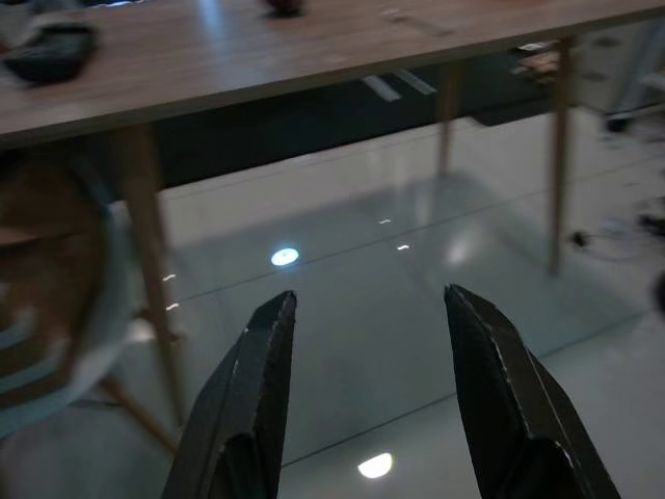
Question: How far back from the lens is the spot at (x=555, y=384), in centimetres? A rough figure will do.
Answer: Its depth is about 8 cm.

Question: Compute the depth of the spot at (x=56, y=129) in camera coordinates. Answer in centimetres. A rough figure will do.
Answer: Maybe 43 cm.

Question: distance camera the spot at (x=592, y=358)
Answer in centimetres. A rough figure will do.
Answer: I'd estimate 93 cm.

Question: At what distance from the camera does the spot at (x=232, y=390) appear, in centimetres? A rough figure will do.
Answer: 7 cm or so.

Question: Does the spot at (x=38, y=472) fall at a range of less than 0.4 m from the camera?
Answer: No.

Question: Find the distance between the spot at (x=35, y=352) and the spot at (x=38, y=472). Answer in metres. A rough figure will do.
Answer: I get 0.51 m.

